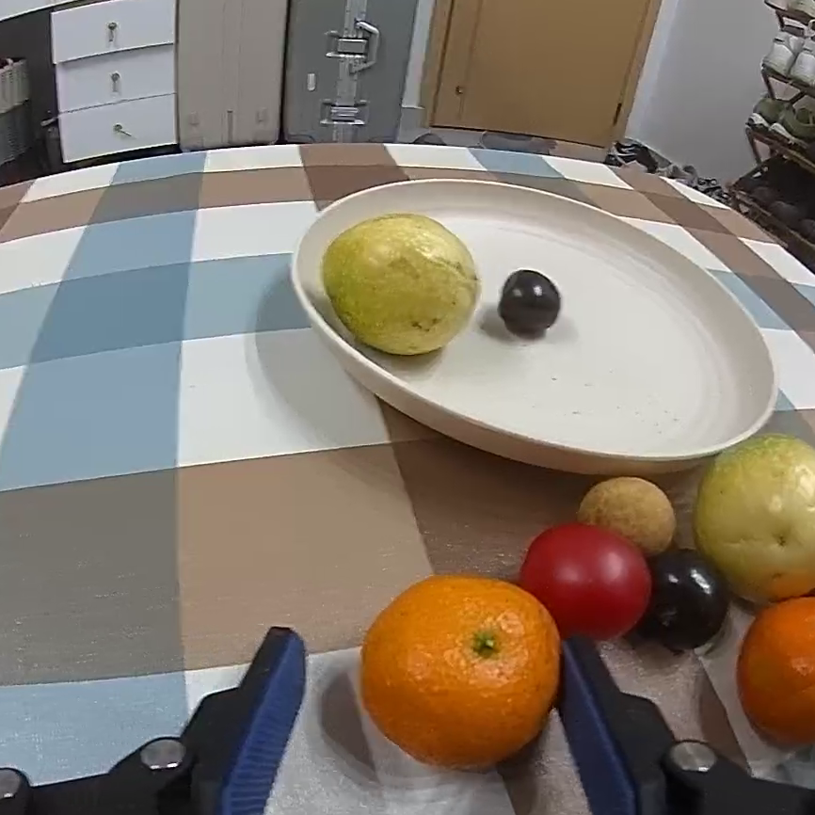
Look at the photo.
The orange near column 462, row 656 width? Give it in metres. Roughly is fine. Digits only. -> 0.04
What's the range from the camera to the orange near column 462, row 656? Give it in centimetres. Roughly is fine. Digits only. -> 10
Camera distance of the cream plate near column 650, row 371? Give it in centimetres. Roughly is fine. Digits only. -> 22
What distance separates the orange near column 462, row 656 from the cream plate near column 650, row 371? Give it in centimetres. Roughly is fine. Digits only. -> 17
